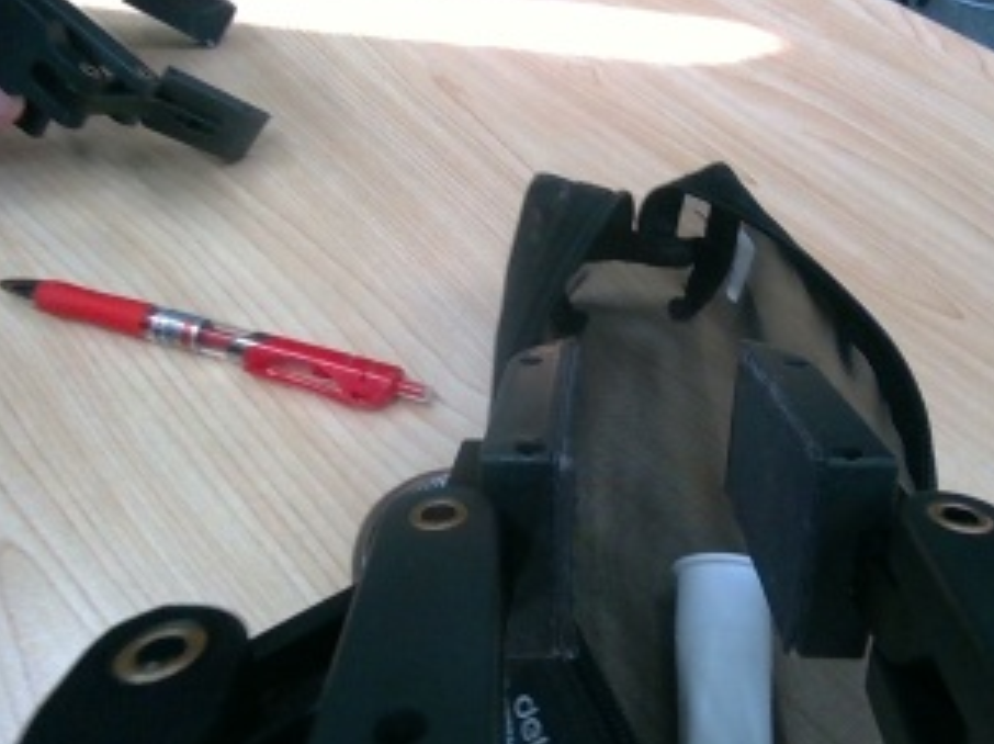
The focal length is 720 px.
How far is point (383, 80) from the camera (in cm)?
32.6
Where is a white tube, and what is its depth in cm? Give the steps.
Pixel: (719, 653)
Edges: (675, 661), (771, 658)
Apparent span = √((771 − 675)² + (661 − 658)²) = 96 px
Physical span ≈ 2.4 cm
Depth = focal length × physical span / apparent span = 720 × 2.4 / 96 = 18.0 cm
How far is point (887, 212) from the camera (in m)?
0.301
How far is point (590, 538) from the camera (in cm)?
20.8
